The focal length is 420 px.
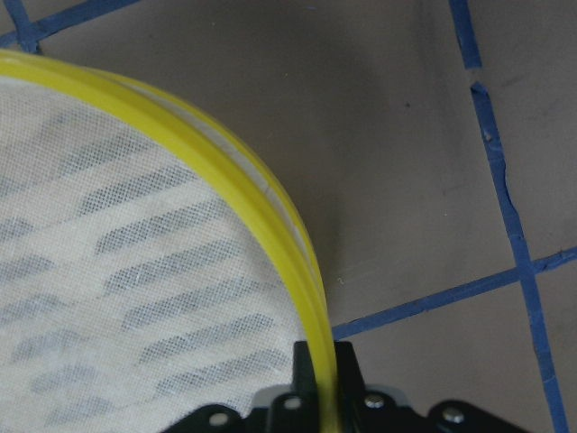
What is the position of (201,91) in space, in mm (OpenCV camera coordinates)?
(-52, -74, 246)

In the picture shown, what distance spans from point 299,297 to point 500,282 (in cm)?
20.0

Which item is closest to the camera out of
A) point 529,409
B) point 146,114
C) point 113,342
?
point 146,114

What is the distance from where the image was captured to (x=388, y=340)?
11.02 inches

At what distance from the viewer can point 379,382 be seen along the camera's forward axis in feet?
0.939

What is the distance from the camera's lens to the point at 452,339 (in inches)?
11.04

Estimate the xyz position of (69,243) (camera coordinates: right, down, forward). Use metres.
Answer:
(-0.085, 0.010, 0.161)

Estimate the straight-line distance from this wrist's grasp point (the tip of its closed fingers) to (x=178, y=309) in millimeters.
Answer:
61

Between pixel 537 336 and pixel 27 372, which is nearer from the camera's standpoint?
pixel 27 372

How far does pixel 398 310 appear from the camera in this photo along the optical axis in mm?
276

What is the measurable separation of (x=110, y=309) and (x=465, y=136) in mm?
215

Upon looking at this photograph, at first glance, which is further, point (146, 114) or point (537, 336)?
point (537, 336)

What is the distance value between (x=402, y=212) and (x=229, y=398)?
15.2 cm

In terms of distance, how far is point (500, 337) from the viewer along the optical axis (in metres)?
0.280

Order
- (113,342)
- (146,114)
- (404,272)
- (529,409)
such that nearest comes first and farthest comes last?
(146,114), (113,342), (404,272), (529,409)

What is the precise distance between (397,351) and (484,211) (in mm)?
108

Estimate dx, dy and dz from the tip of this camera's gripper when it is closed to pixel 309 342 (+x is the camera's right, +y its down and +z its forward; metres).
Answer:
(-0.006, -0.019, -0.031)

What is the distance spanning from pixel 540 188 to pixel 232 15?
0.697 feet

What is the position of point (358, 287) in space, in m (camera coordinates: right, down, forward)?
(0.045, 0.045, 0.272)

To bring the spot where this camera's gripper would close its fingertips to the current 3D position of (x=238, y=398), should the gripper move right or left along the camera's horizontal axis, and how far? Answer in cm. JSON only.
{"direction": "left", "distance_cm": 3.3}

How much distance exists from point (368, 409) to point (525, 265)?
20.7 centimetres

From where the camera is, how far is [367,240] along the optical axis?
0.265 meters

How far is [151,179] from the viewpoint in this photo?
0.495 ft

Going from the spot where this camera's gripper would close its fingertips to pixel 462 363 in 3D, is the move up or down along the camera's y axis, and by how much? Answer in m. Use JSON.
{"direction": "down", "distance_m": 0.041}

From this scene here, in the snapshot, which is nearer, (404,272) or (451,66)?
(451,66)

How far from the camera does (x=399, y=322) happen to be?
0.277m

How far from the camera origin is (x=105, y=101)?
0.363 ft
